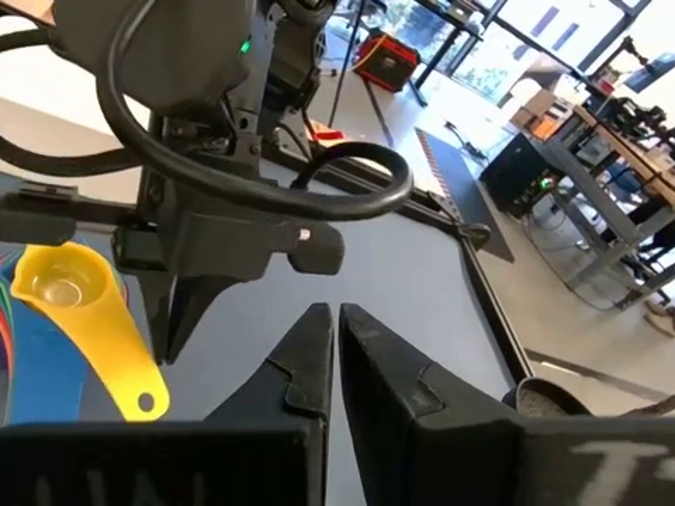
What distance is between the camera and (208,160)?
0.622 feet

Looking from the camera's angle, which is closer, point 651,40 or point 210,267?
point 210,267

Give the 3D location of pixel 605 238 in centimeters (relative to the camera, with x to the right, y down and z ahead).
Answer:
(196.8, -11.0, 353.9)

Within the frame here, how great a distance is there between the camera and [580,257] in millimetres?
3629

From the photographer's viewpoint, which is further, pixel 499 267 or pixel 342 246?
pixel 499 267

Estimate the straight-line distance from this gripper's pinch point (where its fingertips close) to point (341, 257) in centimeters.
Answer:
16.9

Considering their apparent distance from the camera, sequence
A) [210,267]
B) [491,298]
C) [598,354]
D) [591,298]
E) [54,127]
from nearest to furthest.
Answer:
[210,267] < [54,127] < [491,298] < [598,354] < [591,298]

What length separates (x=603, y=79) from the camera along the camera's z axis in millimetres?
4002

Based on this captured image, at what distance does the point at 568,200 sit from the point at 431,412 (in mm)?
4259

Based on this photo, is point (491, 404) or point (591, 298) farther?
point (591, 298)

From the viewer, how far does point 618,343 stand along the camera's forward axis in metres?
3.105

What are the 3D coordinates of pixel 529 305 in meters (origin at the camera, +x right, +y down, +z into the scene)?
(1.125, 0.310, 2.803)

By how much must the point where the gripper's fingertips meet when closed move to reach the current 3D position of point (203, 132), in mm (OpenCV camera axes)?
(-64, -74, 97)

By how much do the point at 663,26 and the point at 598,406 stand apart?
130.94 inches

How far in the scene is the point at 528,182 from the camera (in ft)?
11.829

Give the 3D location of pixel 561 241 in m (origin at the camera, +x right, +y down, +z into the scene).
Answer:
(1.733, -0.094, 3.706)

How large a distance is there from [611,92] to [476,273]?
13.412 ft

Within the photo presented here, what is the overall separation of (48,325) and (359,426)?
228 millimetres

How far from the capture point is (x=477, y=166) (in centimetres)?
413.8

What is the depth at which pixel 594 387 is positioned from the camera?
8.359 feet

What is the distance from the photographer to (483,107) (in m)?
4.733

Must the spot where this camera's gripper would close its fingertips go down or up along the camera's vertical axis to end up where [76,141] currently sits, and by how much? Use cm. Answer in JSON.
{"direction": "up", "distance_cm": 11.1}

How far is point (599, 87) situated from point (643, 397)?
2.587 m

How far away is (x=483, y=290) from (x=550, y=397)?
263 mm

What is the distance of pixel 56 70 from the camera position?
1.431 ft

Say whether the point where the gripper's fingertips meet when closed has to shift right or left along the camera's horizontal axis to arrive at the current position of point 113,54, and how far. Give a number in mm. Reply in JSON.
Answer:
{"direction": "left", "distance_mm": 69}

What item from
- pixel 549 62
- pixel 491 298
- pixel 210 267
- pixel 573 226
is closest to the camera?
pixel 210 267
